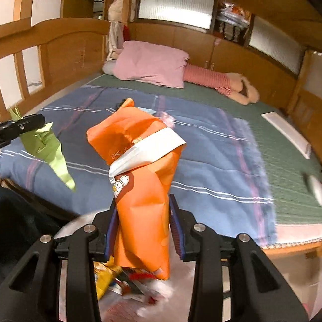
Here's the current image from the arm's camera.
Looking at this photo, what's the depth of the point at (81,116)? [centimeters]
53.1
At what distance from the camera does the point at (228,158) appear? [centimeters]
49.9
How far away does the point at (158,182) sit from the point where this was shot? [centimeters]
10.0
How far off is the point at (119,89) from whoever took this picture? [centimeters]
76.3
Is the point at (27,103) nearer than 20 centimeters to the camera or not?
no
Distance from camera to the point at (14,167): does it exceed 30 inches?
no
